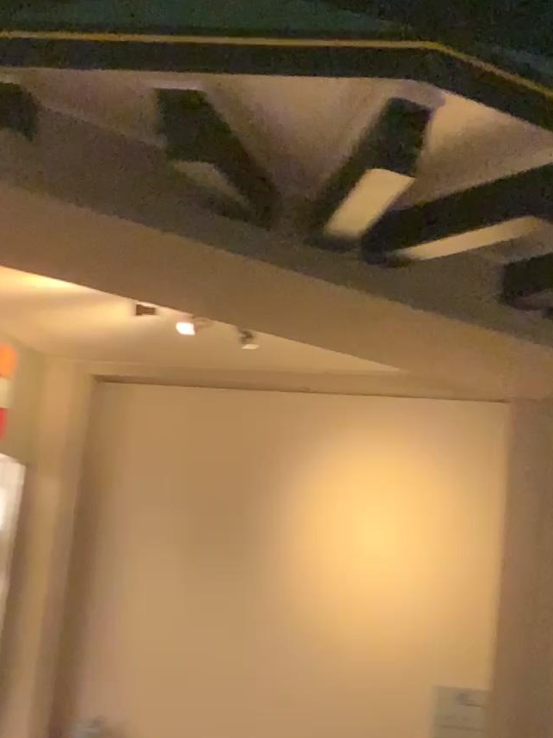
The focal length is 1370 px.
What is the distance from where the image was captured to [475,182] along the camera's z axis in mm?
3619

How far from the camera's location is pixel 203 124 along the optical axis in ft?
12.1

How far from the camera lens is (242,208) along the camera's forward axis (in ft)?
12.8

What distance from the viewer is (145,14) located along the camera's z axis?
3331 millimetres

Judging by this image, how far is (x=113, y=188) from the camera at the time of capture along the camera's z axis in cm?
368

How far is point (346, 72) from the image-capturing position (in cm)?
322
